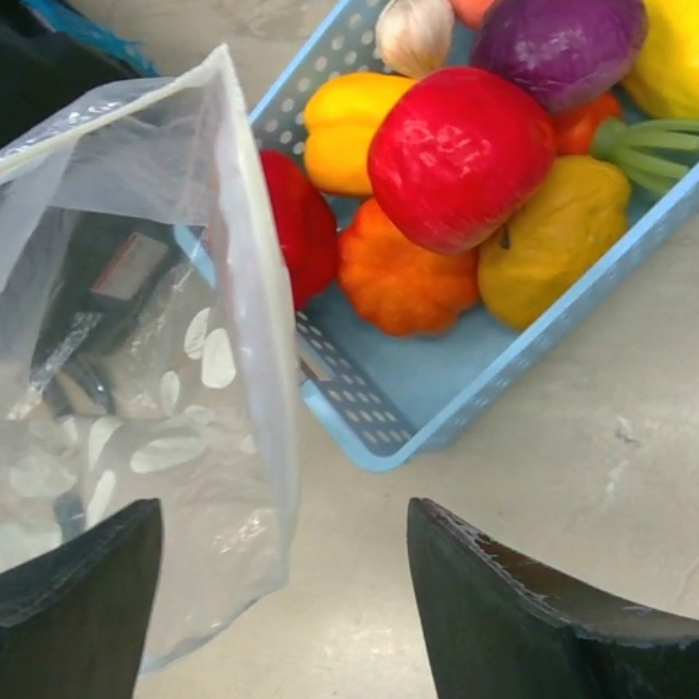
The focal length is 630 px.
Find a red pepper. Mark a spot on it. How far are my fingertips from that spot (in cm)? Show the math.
Where the fingertips would meet: pixel (279, 513), depth ≈ 14.6 cm
Red pepper: pixel (306, 224), depth ≈ 34.4 cm
Ahead = object depth - fingertip depth = 34.4 - 14.6 = 19.8 cm
Right of the fingertips ≈ 1.2 cm
Down from the fingertips ≈ -10.8 cm
Total distance = sqrt(ahead^2 + right^2 + down^2) = sqrt(19.8^2 + 1.2^2 + (-10.8)^2) = 22.6 cm
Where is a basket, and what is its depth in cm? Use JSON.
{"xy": [395, 392], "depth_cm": 38.9}
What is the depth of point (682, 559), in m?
0.304
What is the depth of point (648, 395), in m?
0.321
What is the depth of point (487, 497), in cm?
35.6
